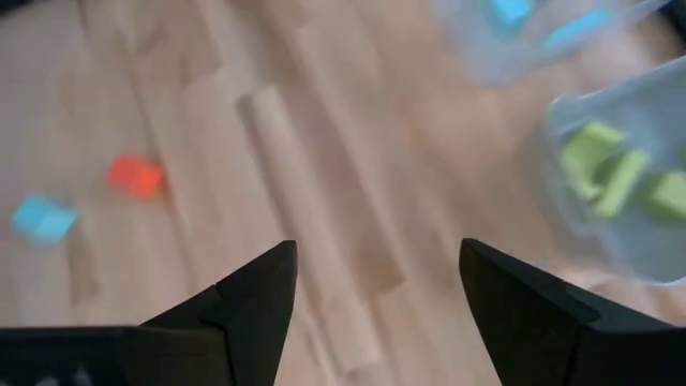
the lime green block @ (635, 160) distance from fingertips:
0.281m
